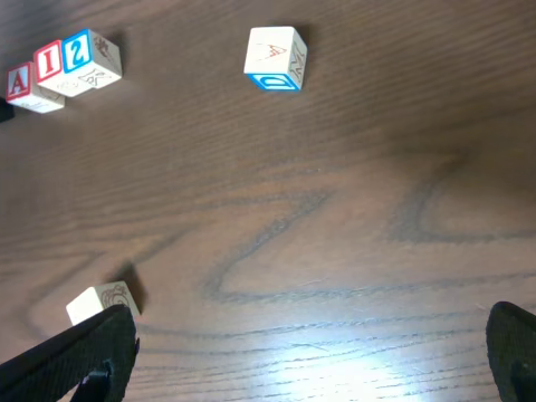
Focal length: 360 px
Prompt: My fingers vs the white block at pixel (x=276, y=60): how far apart, left to right?
Response: Left by 1.9 centimeters

Prompt: Please report the distance between the lens and the white block at pixel (x=276, y=60).
Response: 22.3 centimeters

Prompt: Tell me whether the white block at pixel (x=276, y=60) is above or below the gripper axis in the wrist view, and how far.
Response: Up by 5.6 centimeters

